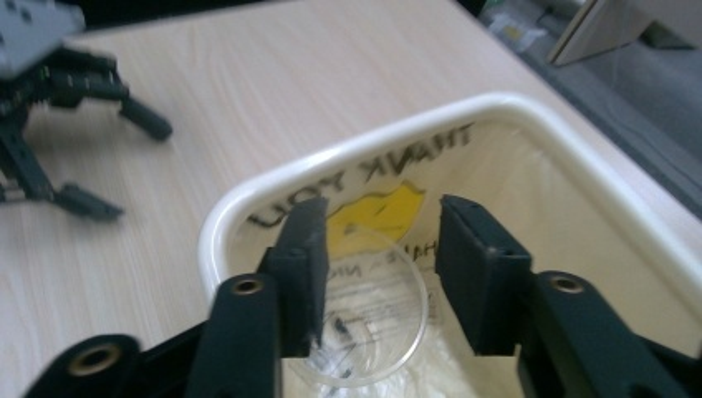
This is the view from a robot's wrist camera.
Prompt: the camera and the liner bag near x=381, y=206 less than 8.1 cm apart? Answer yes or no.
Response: No

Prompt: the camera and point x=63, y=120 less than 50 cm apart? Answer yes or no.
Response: Yes

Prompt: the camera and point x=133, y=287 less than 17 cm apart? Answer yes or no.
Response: No

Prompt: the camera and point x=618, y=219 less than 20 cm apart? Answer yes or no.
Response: Yes

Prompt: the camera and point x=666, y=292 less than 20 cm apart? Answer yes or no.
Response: Yes

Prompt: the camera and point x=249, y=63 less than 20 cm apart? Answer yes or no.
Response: No

